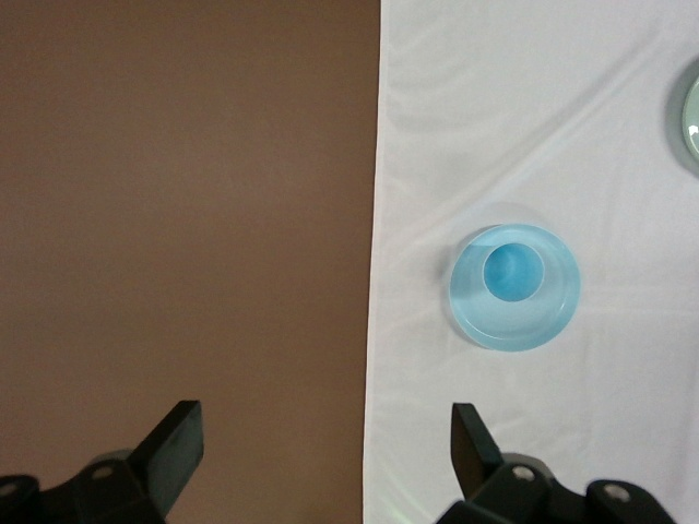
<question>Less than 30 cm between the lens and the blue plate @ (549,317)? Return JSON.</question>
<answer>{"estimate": false}</answer>
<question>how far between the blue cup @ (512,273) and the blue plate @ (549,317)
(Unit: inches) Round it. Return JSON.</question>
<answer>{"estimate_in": 4}</answer>
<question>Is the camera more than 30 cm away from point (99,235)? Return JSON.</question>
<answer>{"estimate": true}</answer>
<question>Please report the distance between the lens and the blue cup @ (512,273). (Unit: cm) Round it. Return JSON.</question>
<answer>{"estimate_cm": 59}</answer>
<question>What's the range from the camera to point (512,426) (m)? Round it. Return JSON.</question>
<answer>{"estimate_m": 0.64}</answer>
